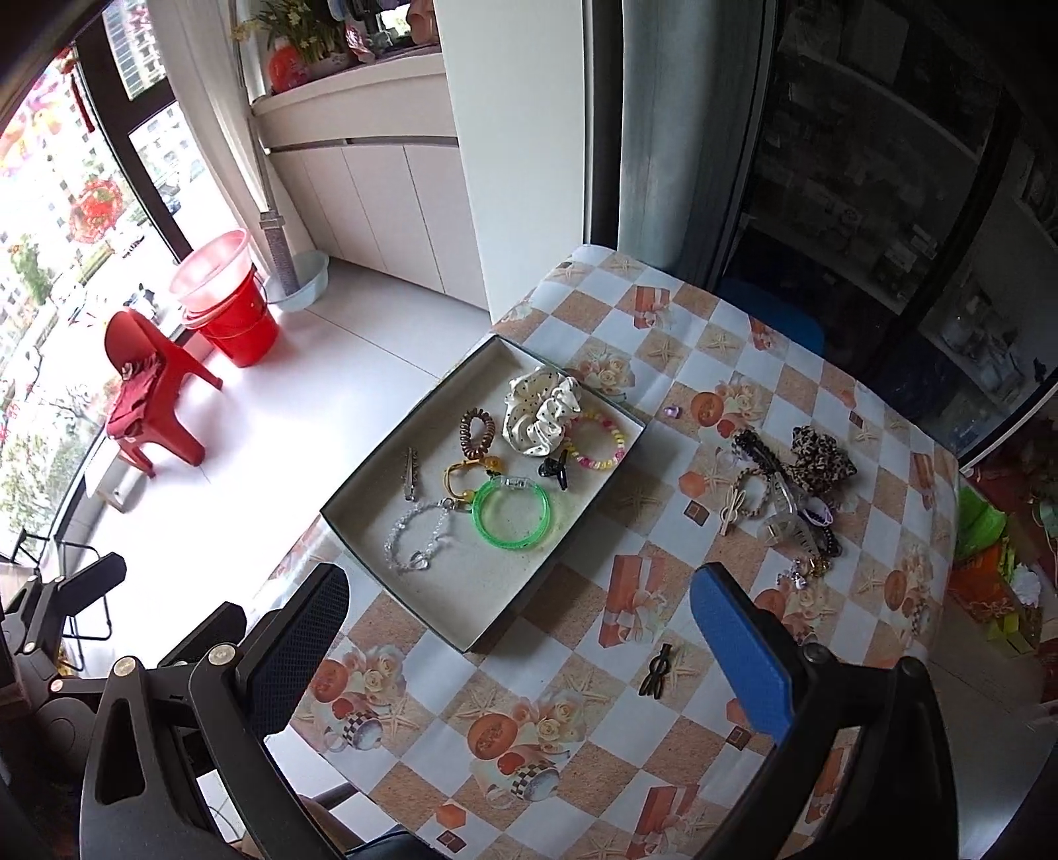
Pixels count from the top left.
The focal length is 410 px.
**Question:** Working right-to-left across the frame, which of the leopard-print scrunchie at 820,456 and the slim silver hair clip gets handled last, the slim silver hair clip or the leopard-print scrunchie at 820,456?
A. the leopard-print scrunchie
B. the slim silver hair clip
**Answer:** B.

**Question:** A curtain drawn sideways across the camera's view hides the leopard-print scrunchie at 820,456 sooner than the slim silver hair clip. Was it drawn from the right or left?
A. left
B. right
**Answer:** B.

